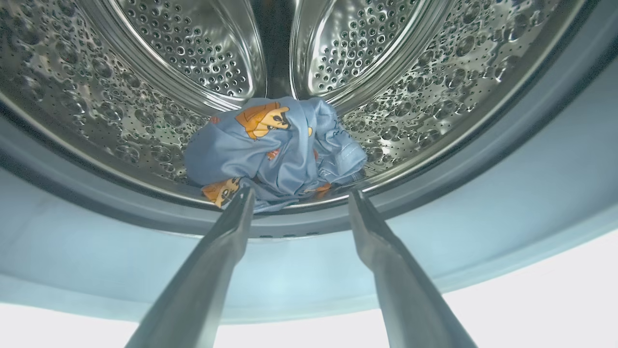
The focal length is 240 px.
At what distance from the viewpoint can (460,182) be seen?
145 millimetres

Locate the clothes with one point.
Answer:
(275, 145)

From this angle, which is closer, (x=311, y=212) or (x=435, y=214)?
(x=435, y=214)

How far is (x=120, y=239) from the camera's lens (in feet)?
0.546

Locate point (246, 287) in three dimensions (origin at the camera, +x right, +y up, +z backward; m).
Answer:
(-0.044, -0.088, -0.174)

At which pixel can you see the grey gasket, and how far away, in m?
[299,225], 0.207 m

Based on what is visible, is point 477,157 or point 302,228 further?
point 302,228

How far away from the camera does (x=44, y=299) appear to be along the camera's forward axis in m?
0.125

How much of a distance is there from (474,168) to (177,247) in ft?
0.697

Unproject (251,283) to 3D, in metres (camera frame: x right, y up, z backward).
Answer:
(-0.041, -0.086, -0.177)

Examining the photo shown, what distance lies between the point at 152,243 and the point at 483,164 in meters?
0.229

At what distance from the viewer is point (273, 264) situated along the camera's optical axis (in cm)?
18.6

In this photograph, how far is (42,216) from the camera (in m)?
0.136

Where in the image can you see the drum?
[410, 58]

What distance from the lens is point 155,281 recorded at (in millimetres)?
161

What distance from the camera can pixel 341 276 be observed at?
171 millimetres

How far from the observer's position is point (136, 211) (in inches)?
7.32

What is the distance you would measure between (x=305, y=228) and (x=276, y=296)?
0.056 m

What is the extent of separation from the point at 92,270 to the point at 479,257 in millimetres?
227
